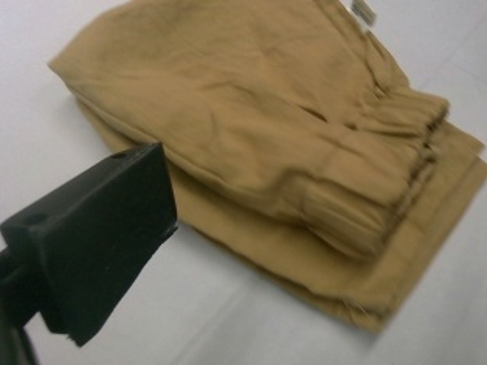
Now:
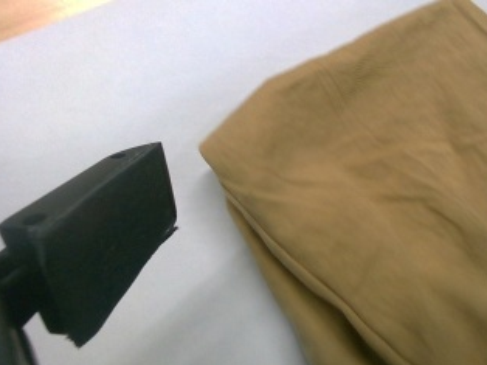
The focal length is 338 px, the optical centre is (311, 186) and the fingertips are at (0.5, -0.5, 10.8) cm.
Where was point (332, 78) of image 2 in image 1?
[156, 9]
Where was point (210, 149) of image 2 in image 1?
[55, 62]
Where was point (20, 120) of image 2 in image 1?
out of view
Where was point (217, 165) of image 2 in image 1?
[61, 71]
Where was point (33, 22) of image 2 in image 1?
out of view
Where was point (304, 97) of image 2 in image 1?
[133, 22]
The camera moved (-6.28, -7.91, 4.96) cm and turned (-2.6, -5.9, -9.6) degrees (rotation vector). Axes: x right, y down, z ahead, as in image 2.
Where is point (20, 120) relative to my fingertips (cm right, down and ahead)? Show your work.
Same point in image 1: out of view, so can't triangulate
Depth by eye ≈ 16.8 cm
Right of the camera = (x - centre x) · depth / focal length = (20 - 311) · 16.8 / 338 = -14.5 cm
Down from the camera = (y - centre y) · depth / focal length = (120 - 186) · 16.8 / 338 = -3.3 cm
From the fingertips = (right, down, depth) - fingertips = (-14.5, -3.3, 16.8) - (0.5, -0.5, 10.8) = (-15.0, -2.8, 6.0) cm
Would the fingertips close on that exact spot? no
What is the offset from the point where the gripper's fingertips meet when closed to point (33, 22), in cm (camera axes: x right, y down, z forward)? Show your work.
Same point in image 1: out of view, so can't triangulate
Depth by eye ≈ 22.3 cm
Right of the camera ≈ -18.6 cm
Down from the camera ≈ -10.9 cm
From the fingertips = (right, down, depth) - fingertips = (-18.6, -10.9, 22.3) - (0.5, -0.5, 10.8) = (-19.1, -10.4, 11.5) cm
Would the fingertips close on that exact spot? no
